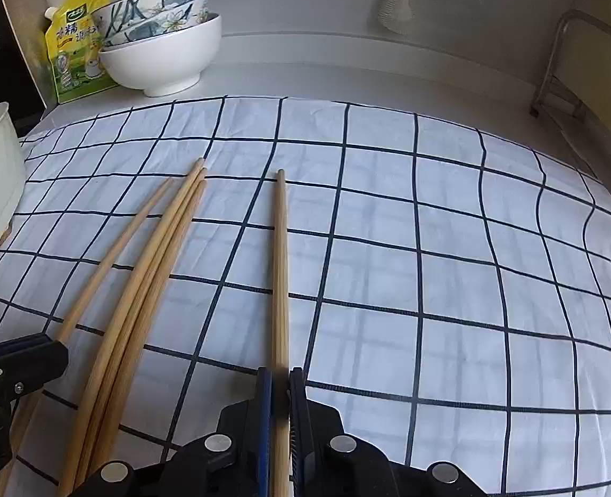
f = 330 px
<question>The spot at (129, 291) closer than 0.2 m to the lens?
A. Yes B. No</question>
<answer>A</answer>
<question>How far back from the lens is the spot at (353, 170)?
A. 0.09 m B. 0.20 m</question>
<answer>B</answer>
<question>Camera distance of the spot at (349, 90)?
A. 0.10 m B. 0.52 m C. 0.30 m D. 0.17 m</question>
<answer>C</answer>
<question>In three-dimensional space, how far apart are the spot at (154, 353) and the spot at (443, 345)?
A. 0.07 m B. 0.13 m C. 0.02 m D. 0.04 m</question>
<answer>B</answer>
